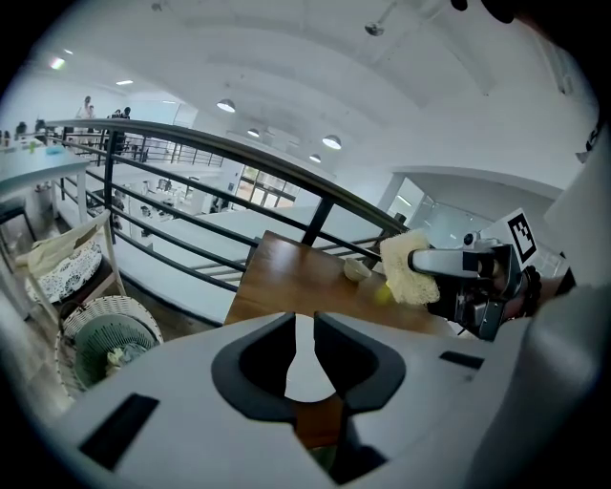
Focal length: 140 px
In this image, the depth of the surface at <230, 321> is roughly 8 inches.
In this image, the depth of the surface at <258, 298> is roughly 11 inches.
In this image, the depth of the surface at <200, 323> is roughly 29 inches.
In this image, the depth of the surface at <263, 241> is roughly 19 inches.
